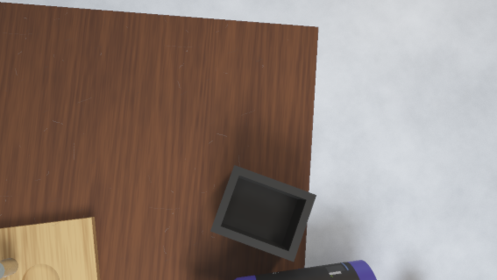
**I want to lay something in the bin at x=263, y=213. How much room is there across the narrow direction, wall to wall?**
5.2 centimetres

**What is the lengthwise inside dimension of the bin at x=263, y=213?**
6.9 centimetres

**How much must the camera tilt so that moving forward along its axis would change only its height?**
10 deg

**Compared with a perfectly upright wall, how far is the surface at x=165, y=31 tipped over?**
90 deg

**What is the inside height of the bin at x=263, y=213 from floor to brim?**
4.3 centimetres

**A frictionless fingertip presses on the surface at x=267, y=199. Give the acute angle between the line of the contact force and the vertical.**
0 deg

